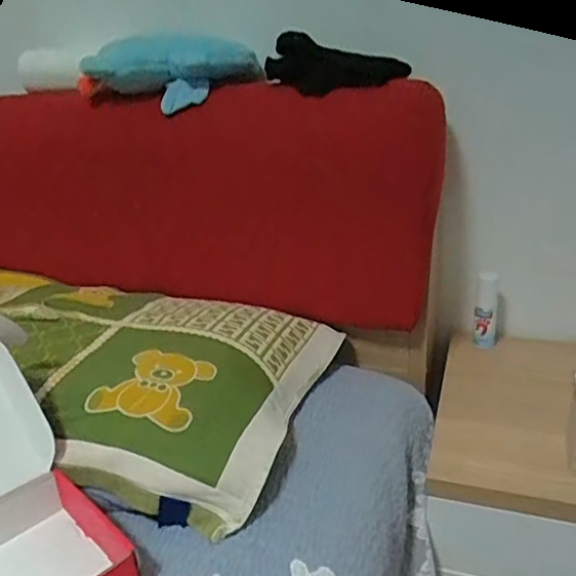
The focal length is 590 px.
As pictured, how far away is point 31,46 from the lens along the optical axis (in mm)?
812

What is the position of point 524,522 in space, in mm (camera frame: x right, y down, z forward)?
(256, 254, 637)

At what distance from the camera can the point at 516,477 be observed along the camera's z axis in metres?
0.654

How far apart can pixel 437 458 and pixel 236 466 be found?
25.0cm

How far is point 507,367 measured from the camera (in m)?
0.903

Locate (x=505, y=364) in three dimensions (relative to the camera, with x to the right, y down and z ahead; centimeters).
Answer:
(33.7, 11.8, 91.0)

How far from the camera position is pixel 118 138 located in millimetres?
863

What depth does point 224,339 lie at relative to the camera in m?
0.699

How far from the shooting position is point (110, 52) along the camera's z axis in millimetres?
757

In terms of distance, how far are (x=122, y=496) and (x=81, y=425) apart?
8.0 cm

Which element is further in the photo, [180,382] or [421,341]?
[421,341]

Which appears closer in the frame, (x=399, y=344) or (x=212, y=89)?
(x=212, y=89)

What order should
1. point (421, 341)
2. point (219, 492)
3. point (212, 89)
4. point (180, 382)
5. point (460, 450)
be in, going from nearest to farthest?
point (219, 492)
point (180, 382)
point (460, 450)
point (212, 89)
point (421, 341)

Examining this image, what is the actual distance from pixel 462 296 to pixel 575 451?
45.8cm

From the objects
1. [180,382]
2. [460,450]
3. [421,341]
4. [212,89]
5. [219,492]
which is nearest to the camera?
[219,492]

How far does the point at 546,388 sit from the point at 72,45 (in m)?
0.807

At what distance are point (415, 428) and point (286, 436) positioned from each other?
0.192 meters

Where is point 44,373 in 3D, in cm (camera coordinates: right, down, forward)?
(-26.1, 9.2, 63.0)

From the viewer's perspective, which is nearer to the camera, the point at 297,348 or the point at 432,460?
the point at 432,460

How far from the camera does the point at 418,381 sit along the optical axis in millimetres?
914

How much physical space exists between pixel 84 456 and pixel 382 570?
0.983 ft

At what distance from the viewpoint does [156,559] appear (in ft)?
1.720

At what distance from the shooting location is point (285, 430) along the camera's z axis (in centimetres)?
66.5
